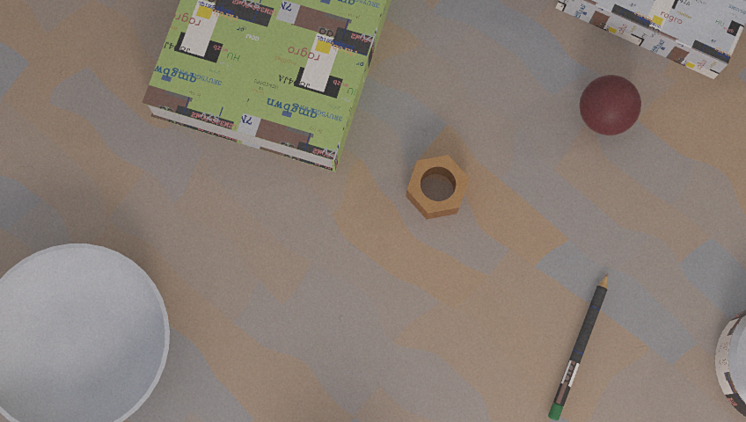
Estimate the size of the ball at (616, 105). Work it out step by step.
Real span: about 4.1 cm
Edges: (580, 105), (640, 105)
Apparent span = 640 - 580 = 60 px
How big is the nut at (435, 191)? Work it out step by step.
Real span: about 4.7 cm
Edges: (426, 219), (447, 155)
Apparent span = sqrt((447 - 426)^2 + (219 - 155)^2) = 67 px
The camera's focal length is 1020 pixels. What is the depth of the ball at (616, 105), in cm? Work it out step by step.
Depth = focal length * real span / apparent span = 1020 * 4.1 / 60 = 69.7 cm
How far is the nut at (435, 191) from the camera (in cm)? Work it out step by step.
Depth = focal length * real span / apparent span = 1020 * 4.7 / 67 = 71.6 cm
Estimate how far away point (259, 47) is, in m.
0.715
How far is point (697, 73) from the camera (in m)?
0.747
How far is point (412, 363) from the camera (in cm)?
69.8
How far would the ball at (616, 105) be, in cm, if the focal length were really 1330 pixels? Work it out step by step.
Depth = focal length * real span / apparent span = 1330 * 4.1 / 60 = 90.9 cm
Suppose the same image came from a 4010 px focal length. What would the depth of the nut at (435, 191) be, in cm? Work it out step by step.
Depth = focal length * real span / apparent span = 4010 * 4.7 / 67 = 281.3 cm
